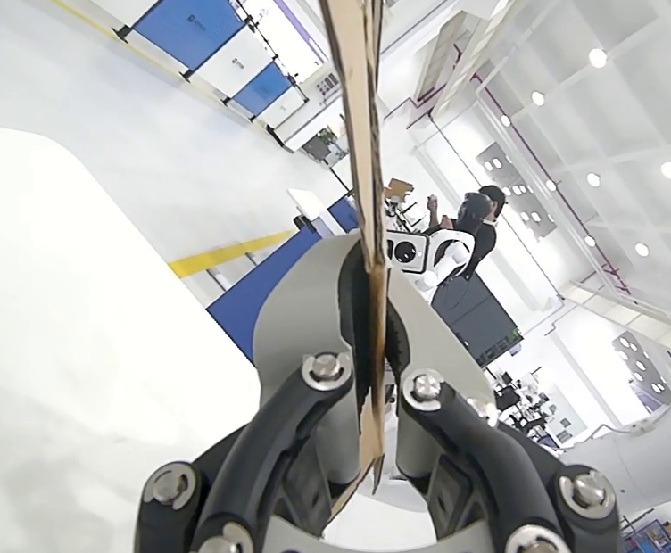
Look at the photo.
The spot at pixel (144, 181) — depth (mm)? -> Approx. 2594 mm
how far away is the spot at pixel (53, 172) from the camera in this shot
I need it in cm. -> Approx. 58 cm
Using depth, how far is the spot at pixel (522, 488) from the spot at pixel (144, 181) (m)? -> Approx. 2.84 m
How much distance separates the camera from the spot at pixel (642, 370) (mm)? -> Approx. 6228 mm
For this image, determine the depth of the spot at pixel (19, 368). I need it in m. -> Approx. 0.36 m
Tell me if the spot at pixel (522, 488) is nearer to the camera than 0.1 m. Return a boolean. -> True
